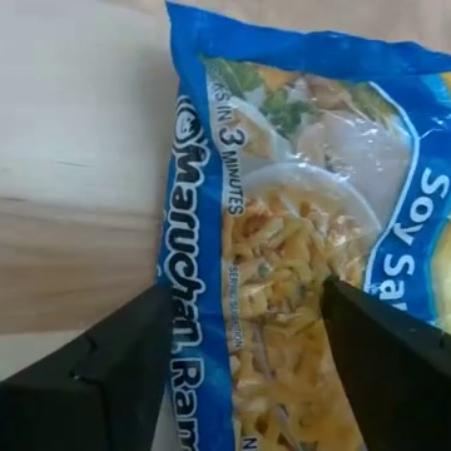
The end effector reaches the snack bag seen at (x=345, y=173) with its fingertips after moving 0.022 m right, 0.033 m up and 0.006 m forward.
